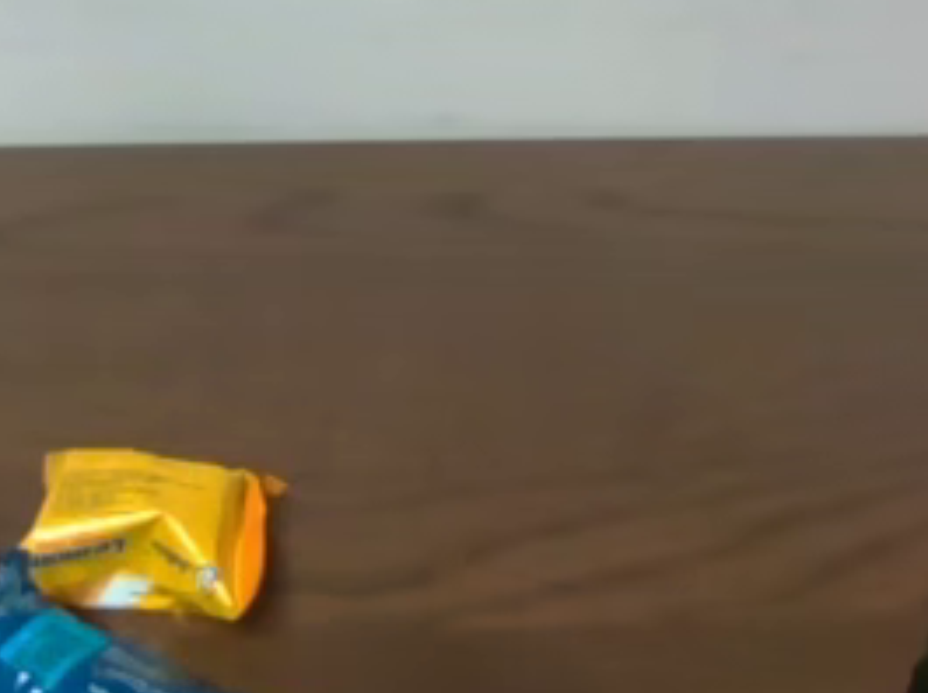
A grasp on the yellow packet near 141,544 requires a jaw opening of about 4.1 centimetres.
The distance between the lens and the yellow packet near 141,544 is 30.8 centimetres.
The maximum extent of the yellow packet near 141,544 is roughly 6.2 centimetres.
